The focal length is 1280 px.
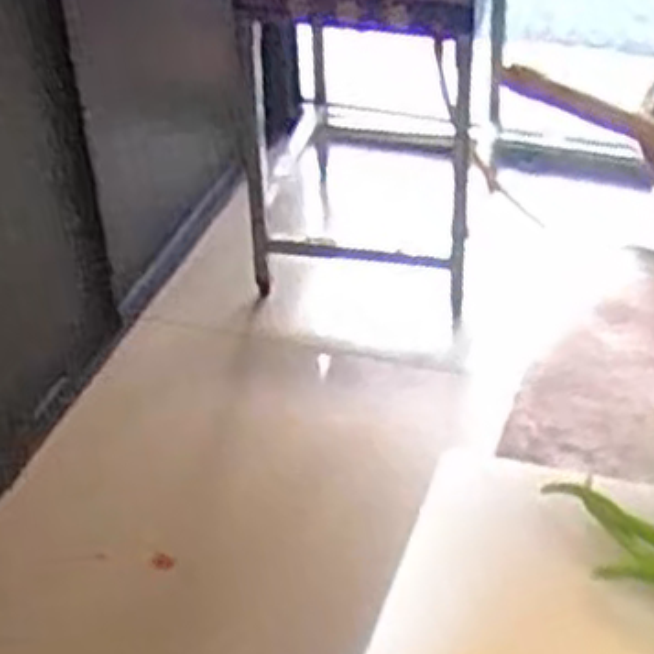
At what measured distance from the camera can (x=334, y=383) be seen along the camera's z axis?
2536 millimetres

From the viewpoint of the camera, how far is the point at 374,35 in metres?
2.394

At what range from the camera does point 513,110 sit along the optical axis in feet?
8.941

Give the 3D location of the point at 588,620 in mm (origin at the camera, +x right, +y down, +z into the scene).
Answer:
(179, 201, 850)

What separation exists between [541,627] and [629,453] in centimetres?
22.0

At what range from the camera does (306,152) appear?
2.861m

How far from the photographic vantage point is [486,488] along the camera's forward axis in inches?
37.44

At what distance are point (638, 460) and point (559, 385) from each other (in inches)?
3.77

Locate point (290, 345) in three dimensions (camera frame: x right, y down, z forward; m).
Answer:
(-0.069, 0.037, 2.533)

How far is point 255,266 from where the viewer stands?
8.610ft

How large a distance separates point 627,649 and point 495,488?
170mm

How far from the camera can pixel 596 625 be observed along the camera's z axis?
0.847 metres

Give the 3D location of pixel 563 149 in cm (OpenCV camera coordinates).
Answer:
(51.8, -38.9, 278.6)

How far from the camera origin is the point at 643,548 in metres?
0.885

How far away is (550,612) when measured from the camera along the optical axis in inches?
33.76
